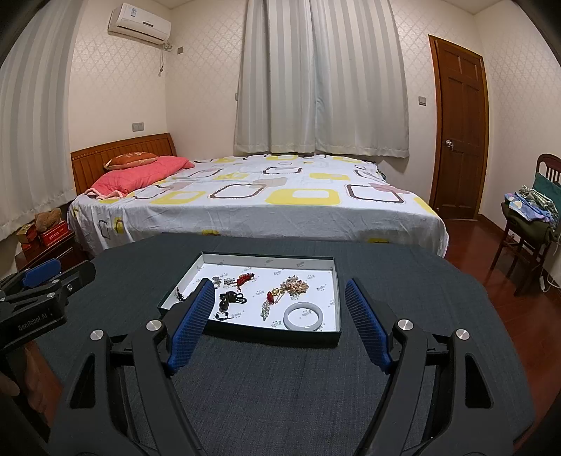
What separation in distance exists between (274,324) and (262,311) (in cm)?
3.9

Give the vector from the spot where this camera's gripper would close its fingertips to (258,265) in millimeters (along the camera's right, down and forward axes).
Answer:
(-52, 55, 374)

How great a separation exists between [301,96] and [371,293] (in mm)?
1809

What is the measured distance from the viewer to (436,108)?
4.866ft

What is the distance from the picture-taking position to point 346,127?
1.718 m

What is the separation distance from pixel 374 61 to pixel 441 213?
1.703 m

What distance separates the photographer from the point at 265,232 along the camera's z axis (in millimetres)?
709

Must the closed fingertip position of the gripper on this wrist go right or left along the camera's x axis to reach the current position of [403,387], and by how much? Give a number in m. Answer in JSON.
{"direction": "right", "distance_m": 0.036}

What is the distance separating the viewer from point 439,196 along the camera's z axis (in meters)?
1.825

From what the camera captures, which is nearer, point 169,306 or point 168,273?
point 169,306

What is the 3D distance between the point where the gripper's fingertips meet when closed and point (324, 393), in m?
0.221

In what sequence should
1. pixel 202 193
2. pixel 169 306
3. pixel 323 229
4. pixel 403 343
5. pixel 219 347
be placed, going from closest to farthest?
pixel 403 343, pixel 219 347, pixel 169 306, pixel 323 229, pixel 202 193

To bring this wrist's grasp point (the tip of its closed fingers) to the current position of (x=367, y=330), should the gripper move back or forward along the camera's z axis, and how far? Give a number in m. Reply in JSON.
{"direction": "back", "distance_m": 0.047}

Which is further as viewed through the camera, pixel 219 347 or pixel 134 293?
pixel 134 293

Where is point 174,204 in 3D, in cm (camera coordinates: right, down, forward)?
(-42.8, -8.7, 79.6)

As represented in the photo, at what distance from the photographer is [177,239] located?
683mm

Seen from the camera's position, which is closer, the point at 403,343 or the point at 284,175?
the point at 403,343

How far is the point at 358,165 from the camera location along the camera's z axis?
1501mm

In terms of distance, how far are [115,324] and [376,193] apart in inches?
36.70

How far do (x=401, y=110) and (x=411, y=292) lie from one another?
1.861 metres

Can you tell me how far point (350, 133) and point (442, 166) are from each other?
1.054 meters

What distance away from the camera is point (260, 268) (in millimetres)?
502

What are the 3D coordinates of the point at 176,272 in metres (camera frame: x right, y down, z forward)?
(-0.268, 0.119, 0.500)

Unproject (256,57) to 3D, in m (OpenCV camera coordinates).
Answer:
(-0.230, -1.607, 1.587)

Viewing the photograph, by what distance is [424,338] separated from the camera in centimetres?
6.2

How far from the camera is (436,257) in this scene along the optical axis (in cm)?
49.6

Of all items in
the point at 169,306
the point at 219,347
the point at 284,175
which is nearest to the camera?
the point at 219,347
